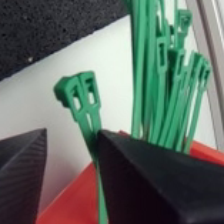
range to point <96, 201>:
14.5 cm
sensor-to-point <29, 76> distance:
19.3 cm
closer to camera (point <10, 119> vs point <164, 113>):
Point <164, 113>
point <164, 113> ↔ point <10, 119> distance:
8.9 cm
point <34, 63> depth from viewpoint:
19.6 cm
